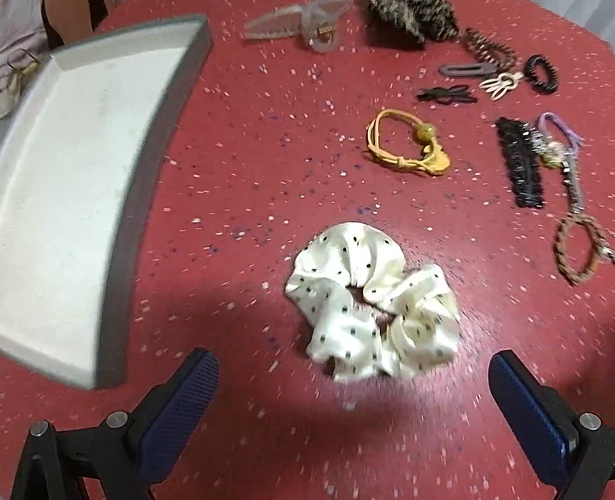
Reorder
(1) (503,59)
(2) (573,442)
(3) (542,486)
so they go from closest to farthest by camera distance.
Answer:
1. (2) (573,442)
2. (3) (542,486)
3. (1) (503,59)

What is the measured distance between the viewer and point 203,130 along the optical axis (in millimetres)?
219

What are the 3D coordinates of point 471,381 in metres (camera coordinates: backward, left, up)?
(-0.167, -0.098, -0.081)

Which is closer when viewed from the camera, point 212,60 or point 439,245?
point 439,245

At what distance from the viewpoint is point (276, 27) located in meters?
0.23

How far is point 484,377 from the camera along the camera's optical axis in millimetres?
167

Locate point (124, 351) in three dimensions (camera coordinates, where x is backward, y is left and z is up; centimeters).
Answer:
(-17.5, 11.9, -6.2)

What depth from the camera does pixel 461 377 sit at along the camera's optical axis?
0.17 meters

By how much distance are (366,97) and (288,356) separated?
190 mm

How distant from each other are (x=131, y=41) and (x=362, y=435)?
376 millimetres

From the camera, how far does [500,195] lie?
0.20 m

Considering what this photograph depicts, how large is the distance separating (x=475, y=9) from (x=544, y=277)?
0.32 m

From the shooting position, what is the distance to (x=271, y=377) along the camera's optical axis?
0.567 feet

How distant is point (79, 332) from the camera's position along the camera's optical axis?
0.18 m

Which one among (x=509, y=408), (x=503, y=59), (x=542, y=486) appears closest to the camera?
(x=509, y=408)

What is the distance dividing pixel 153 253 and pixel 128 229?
2.4 cm

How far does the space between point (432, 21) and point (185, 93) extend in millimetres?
214

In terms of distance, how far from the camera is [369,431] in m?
0.16

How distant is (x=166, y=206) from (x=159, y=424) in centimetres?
16.1

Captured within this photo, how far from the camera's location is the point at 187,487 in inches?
6.07

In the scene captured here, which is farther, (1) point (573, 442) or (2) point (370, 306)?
(2) point (370, 306)

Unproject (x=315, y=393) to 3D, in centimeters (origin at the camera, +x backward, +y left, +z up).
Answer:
(-17.0, -0.3, -8.1)
